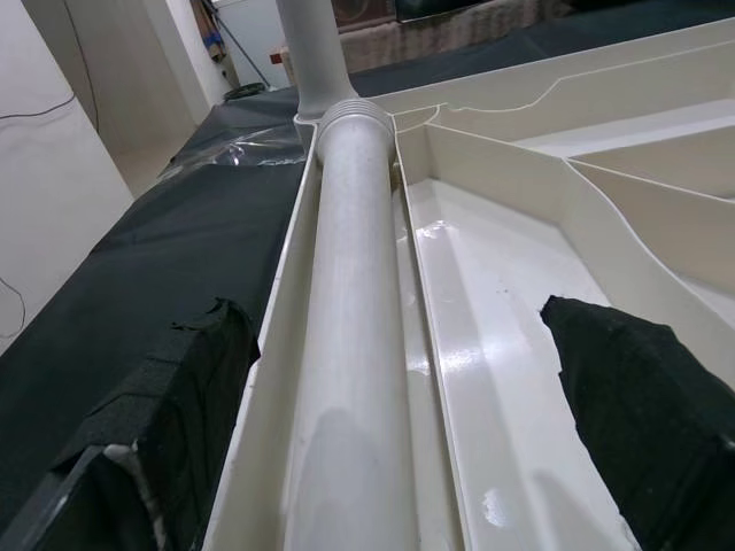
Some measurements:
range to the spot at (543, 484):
0.127 metres
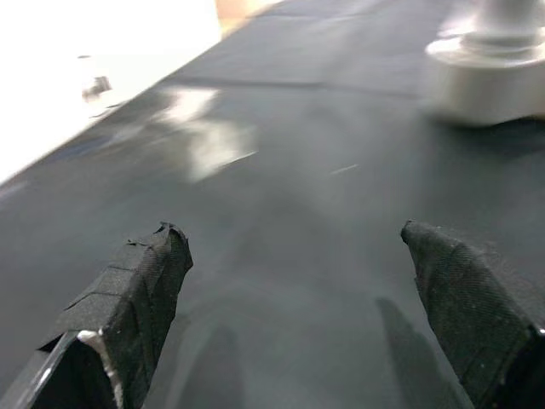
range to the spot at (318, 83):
0.315 metres
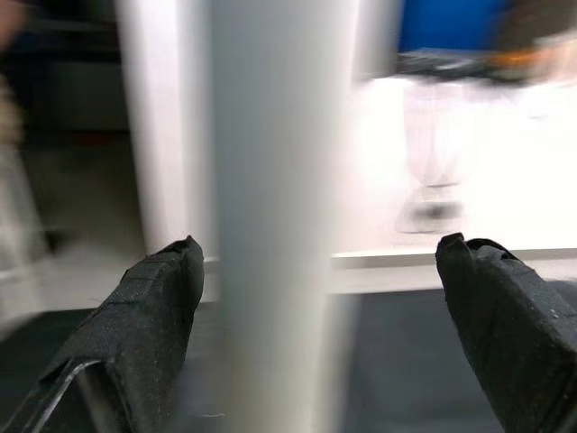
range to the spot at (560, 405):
0.061 metres
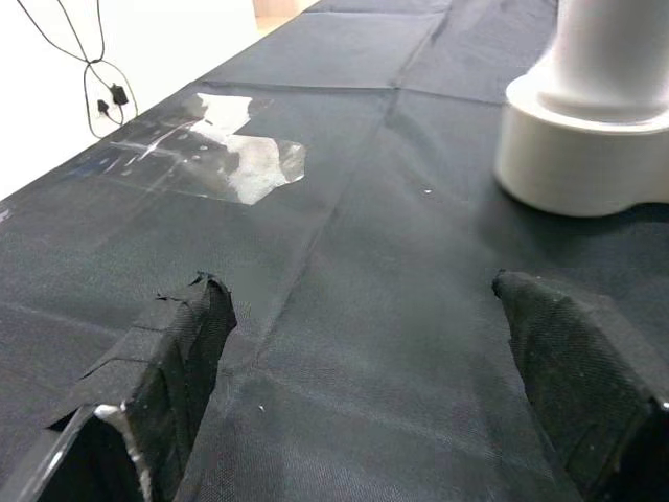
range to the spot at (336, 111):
0.279 metres
